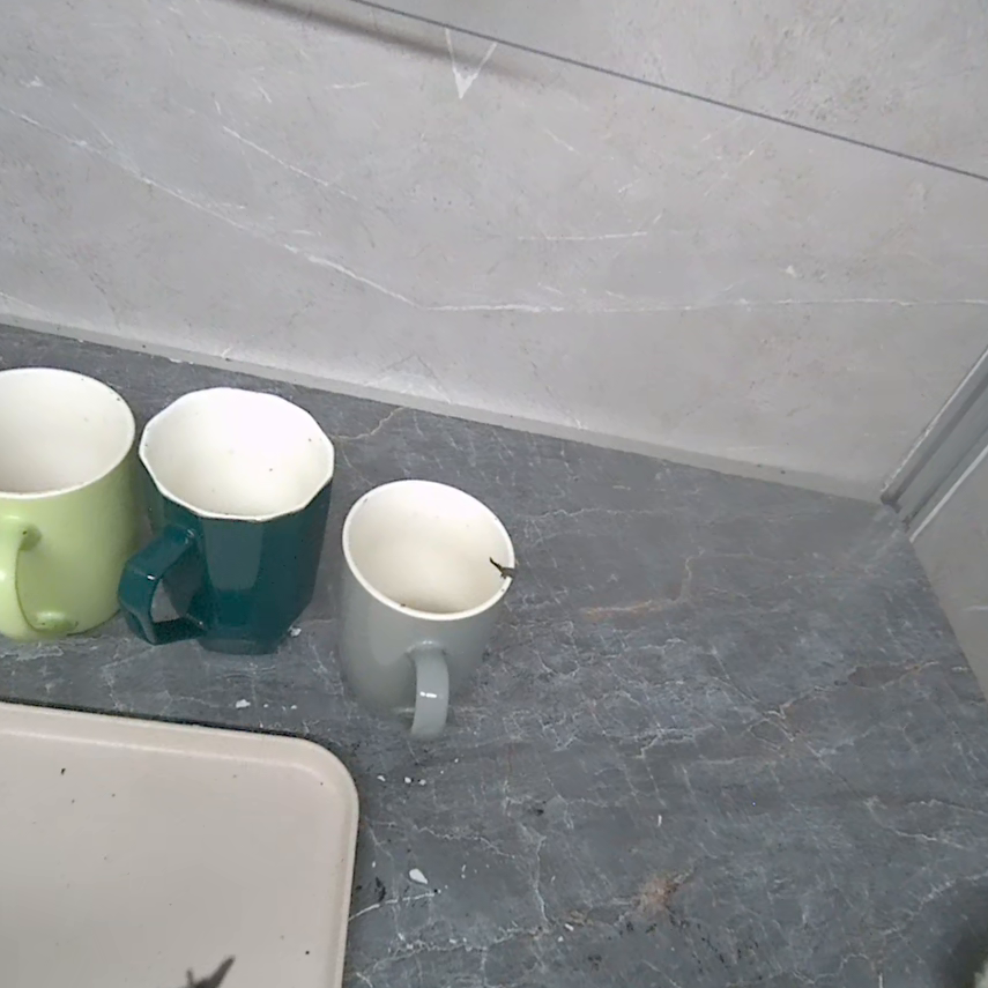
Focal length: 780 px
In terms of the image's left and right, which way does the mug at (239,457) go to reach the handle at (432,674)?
Right
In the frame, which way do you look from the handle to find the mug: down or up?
Up
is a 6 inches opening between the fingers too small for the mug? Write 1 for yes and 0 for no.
0
